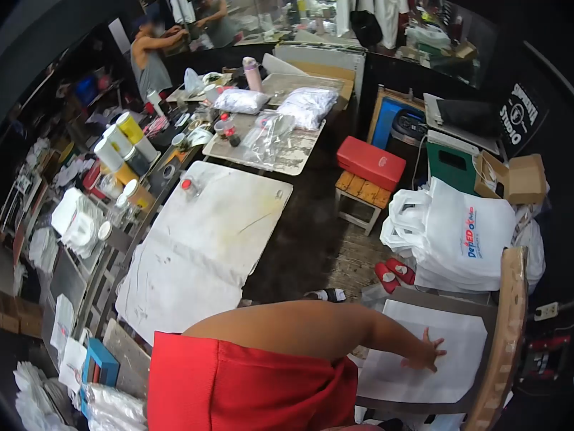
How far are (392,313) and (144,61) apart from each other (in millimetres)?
2240

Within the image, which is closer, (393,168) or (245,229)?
(245,229)

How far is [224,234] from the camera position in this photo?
2.749 ft

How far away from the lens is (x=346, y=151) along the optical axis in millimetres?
1231

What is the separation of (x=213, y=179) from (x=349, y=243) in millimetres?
1029

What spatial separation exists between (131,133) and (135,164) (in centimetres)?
18.3

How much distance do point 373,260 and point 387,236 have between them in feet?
2.784

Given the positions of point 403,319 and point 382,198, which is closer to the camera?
point 403,319

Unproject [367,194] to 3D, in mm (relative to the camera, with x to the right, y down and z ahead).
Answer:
(459, -118, 1203)

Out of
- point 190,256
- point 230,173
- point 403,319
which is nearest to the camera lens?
point 403,319

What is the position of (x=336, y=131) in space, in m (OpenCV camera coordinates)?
(0.375, -0.637, 1.585)

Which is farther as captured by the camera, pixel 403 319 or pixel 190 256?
pixel 190 256

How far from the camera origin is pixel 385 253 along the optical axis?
4.927 feet

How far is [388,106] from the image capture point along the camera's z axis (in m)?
1.443

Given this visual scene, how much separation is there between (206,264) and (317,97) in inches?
38.35

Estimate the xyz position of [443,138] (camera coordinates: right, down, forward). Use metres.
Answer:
(0.841, -0.405, 0.917)

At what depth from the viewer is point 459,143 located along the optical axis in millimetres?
887

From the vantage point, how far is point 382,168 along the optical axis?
1.151 metres

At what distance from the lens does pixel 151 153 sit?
1.072m

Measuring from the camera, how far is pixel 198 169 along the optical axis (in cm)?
102.0

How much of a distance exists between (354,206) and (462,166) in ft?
3.043

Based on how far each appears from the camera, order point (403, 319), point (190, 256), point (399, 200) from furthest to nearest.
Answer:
point (190, 256), point (399, 200), point (403, 319)

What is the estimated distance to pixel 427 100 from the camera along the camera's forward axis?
42.61 inches
